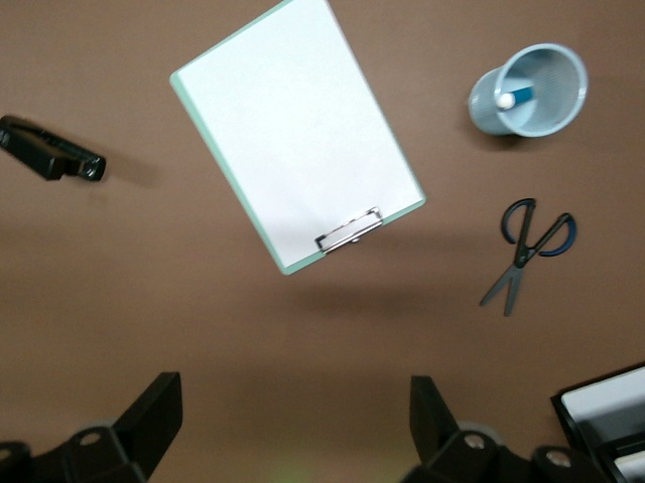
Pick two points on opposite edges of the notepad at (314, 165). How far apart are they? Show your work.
Real span ≈ 30.7 cm
Endpoints: (241, 29), (354, 239)
Span in pixels = √((354 − 241)² + (239 − 29)²) = 238 px
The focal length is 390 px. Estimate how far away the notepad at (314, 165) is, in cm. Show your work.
Distance = focal length × real span ÷ span in pixels = 390 × 30.7 ÷ 238 = 50.3 cm
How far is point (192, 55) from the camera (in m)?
0.504
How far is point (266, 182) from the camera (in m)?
0.530
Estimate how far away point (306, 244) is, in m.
0.542
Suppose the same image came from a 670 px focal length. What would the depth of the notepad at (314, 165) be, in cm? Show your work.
Distance = focal length × real span ÷ span in pixels = 670 × 30.7 ÷ 238 = 86.4 cm
